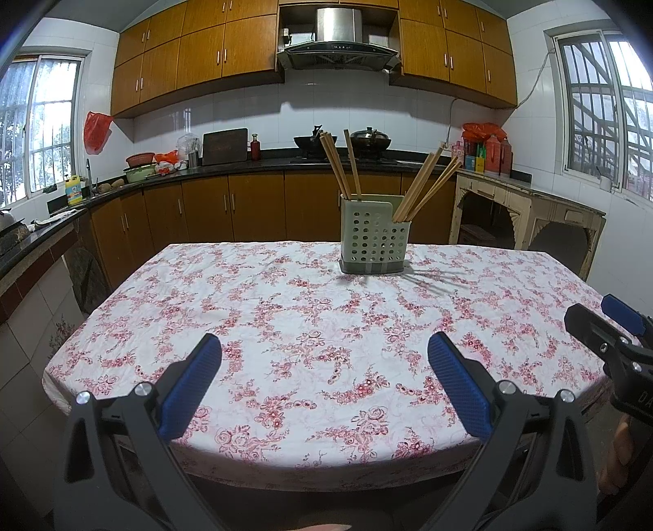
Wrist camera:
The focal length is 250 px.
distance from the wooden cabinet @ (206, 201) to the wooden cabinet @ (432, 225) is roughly 1585 mm
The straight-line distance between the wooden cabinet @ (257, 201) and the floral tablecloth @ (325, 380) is 1494 mm.
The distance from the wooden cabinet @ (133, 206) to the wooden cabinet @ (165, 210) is 274 mm.
